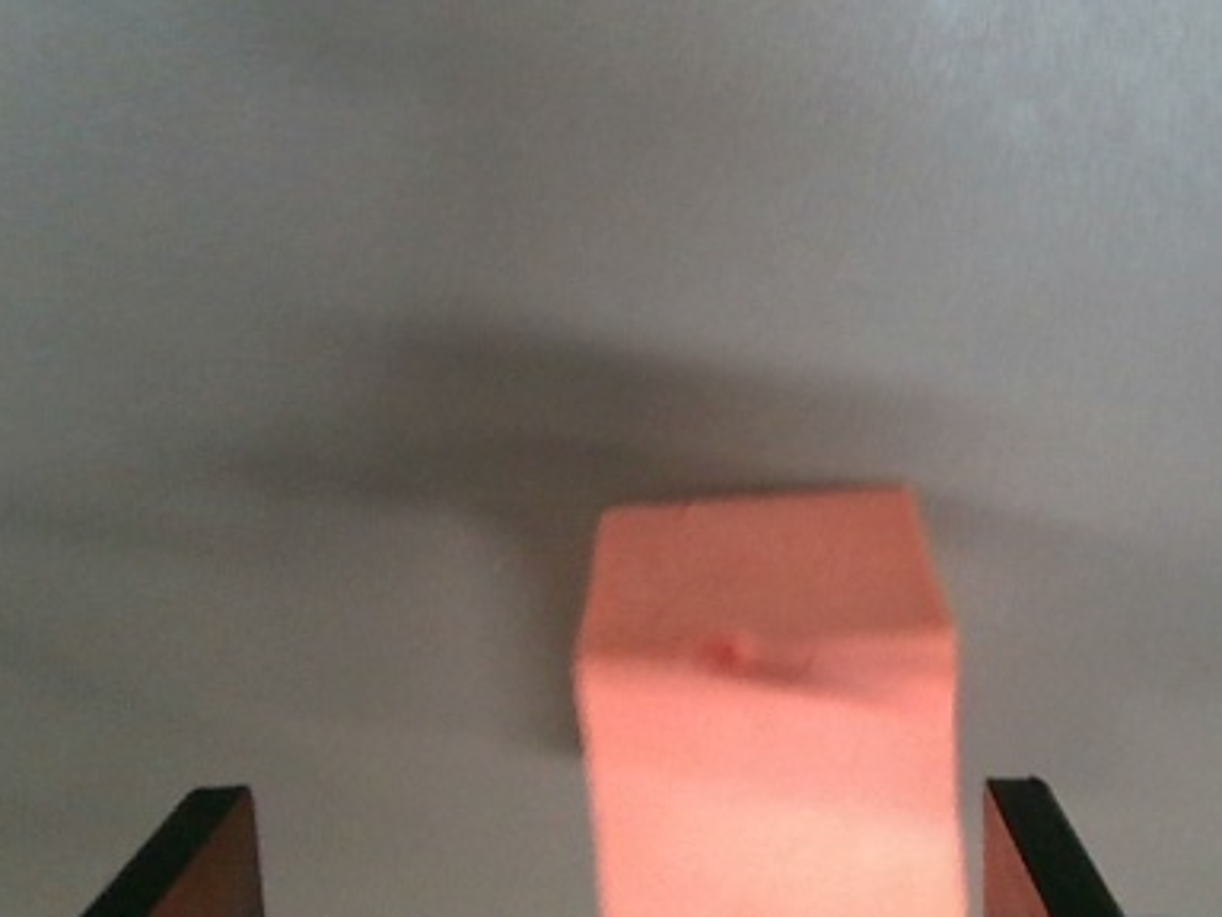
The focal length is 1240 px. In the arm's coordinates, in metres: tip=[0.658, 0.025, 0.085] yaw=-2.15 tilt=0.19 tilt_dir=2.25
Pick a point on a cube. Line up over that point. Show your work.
Cube: at (771, 762)
Going straight down, the gripper lands at: (649, 656)
Offset right in the image ~ 0.019 m
Offset up in the image ~ -0.016 m
Image right, in the arm's axes = (cos(yaw), sin(yaw)) = (cos(-2.15), sin(-2.15)) = (-0.547, -0.837)
Image up, in the arm's axes = (-sin(yaw), cos(yaw)) = (0.837, -0.547)
Move = offset right * image right + offset up * image up = 0.019 * (-0.547, -0.837) + (-0.016) * (0.837, -0.547) = (-0.024, -0.007) m
New position = tip + move = (0.658, 0.025) + (-0.024, -0.007) = (0.634, 0.018) m
Length of the move = sqrt((-0.024)**2 + (-0.007)**2) = 0.025 m
Lined up before the move (within 0.02 m)? 0.025 >= 0.02, so no
